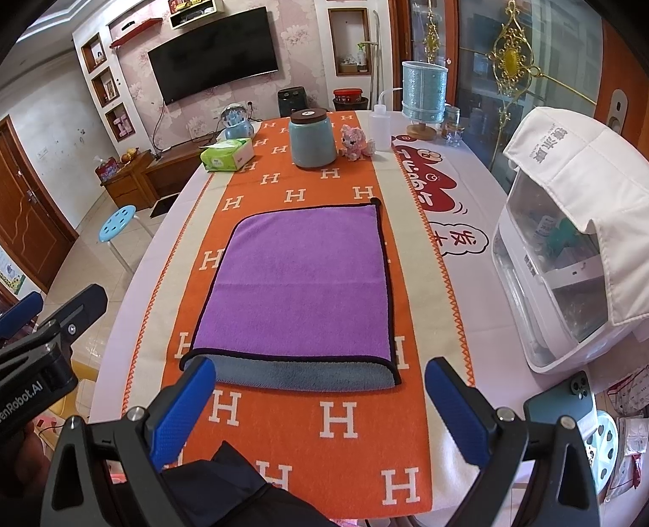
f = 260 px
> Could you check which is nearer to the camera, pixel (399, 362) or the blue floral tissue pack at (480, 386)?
not in this picture
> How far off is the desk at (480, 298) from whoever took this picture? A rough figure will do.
about 35cm
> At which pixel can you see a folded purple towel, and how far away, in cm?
(302, 285), 40cm
